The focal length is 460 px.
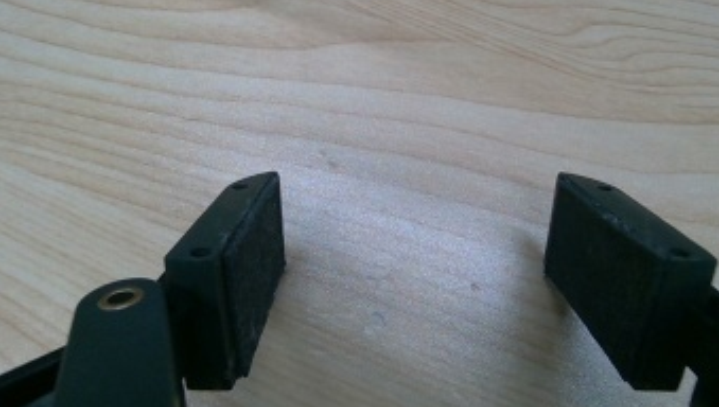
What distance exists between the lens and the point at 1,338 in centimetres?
10.0

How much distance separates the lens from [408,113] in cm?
12.5

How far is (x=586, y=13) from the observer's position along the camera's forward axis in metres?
0.14

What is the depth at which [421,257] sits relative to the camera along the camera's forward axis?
10.6 cm

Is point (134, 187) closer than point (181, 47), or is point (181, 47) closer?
point (134, 187)

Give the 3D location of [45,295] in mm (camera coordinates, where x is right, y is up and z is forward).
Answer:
(-70, -21, 104)

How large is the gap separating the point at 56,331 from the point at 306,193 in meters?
0.06

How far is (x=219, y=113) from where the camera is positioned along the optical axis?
127mm

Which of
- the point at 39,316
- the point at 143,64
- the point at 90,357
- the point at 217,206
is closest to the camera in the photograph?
the point at 90,357

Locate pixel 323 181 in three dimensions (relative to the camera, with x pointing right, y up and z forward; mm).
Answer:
(-9, 6, 116)

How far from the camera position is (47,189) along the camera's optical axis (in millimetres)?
117

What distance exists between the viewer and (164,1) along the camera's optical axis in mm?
149

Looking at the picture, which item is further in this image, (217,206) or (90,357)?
(217,206)

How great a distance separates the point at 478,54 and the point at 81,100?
0.378 ft

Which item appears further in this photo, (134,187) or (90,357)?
(134,187)

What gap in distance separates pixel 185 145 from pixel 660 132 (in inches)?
5.04

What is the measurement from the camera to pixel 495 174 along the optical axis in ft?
0.38

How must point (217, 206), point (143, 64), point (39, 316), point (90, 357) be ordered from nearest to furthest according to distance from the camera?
point (90, 357) < point (217, 206) < point (39, 316) < point (143, 64)

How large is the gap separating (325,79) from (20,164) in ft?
0.27

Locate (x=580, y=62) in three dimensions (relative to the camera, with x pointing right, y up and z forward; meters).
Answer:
(0.066, 0.042, 0.133)

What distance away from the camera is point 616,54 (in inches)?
5.27
